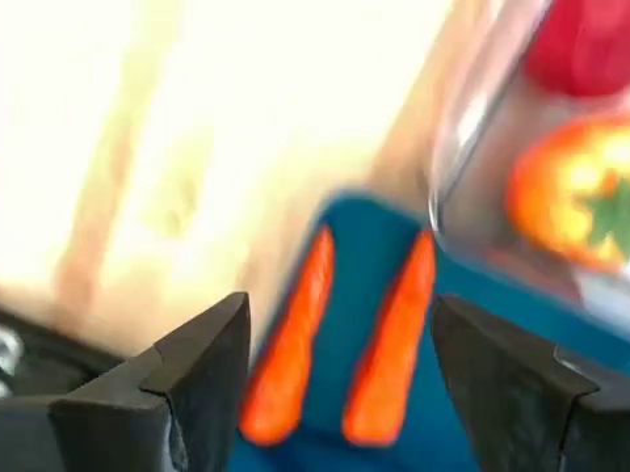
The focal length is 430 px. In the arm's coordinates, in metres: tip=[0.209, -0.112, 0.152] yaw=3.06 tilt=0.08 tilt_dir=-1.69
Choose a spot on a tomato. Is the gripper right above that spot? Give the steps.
Tomato: pixel (596, 181)
Going straight down, the gripper lands at: (318, 200)
Offset right in the picture ≈ 0.127 m
Offset up in the picture ≈ 0.021 m
Picture right, in the arm's axes = (cos(yaw), sin(yaw)) = (cos(3.06), sin(3.06)) = (-0.997, 0.082)
Picture up, in the arm's axes = (-sin(yaw), cos(yaw)) = (-0.082, -0.997)
Move = offset right × picture right + offset up × picture up = 0.127 × (-0.997, 0.082) + 0.021 × (-0.082, -0.997) = (-0.128, -0.011) m
New position = tip + move = (0.209, -0.112) + (-0.128, -0.011) = (0.081, -0.123) m
Distance to move = √((-0.128)² + (-0.011)²) = 0.128 m
Lined up (within 0.02 m)? 0.128 ≥ 0.02, so no
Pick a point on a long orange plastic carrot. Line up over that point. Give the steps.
Long orange plastic carrot: pixel (374, 411)
Going straight down, the gripper lands at: (318, 200)
Offset right in the picture ≈ 0.037 m
Offset up in the picture ≈ -0.134 m
Picture right, in the arm's axes = (cos(yaw), sin(yaw)) = (cos(3.06), sin(3.06)) = (-0.997, 0.082)
Picture up, in the arm's axes = (-sin(yaw), cos(yaw)) = (-0.082, -0.997)
Move = offset right × picture right + offset up × picture up = 0.037 × (-0.997, 0.082) + (-0.134) × (-0.082, -0.997) = (-0.026, 0.137) m
New position = tip + move = (0.209, -0.112) + (-0.026, 0.137) = (0.183, 0.025) m
Distance to move = √((-0.026)² + 0.137²) = 0.139 m
Already lined up (within 0.02 m)? 0.139 ≥ 0.02, so no
